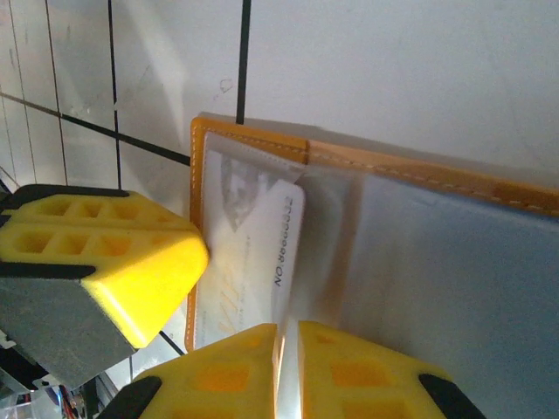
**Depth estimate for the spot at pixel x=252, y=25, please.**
10.1 cm from the camera.

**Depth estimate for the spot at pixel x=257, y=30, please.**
10.0 cm from the camera.

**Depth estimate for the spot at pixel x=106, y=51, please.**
17.2 cm from the camera.

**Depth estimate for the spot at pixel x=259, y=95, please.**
10.4 cm from the camera.

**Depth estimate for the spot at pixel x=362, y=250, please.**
8.4 cm from the camera.

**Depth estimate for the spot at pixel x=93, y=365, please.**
11.4 cm from the camera.

